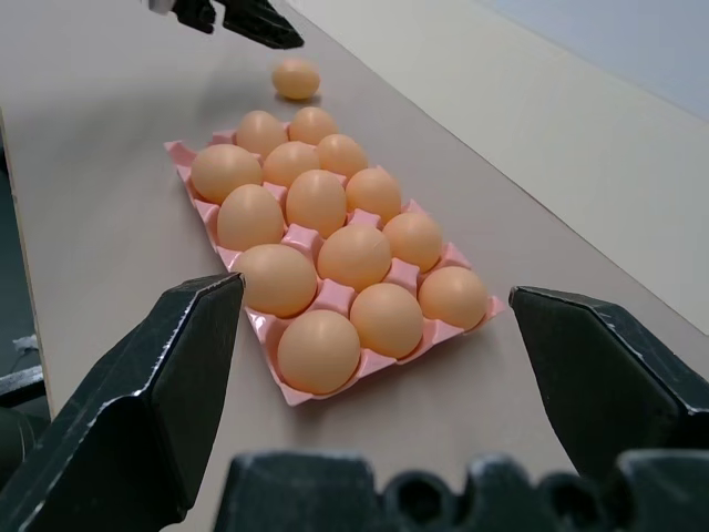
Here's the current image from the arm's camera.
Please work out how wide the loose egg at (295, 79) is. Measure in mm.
around 49 mm

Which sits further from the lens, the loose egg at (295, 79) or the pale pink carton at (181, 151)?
the loose egg

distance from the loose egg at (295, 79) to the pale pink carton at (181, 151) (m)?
around 0.164 m

